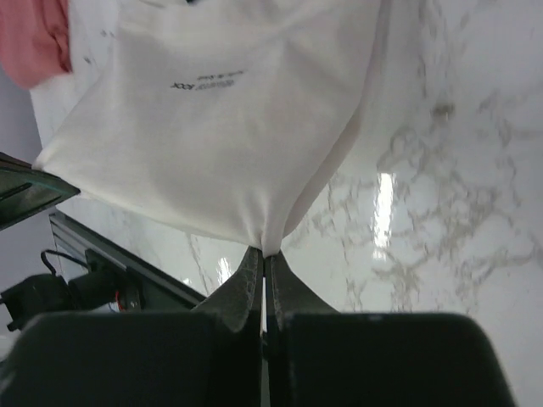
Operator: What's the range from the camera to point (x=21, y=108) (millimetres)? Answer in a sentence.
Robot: The depth is 671 mm.
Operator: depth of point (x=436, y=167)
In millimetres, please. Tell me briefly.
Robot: About 199 mm.
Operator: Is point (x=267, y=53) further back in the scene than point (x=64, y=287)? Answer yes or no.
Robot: No.
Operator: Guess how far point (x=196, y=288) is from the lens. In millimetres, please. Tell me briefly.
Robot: 416 mm.
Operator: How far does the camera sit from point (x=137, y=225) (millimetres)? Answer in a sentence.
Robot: Its depth is about 479 mm.
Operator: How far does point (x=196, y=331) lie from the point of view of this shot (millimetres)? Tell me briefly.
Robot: Roughly 33 mm from the viewpoint.
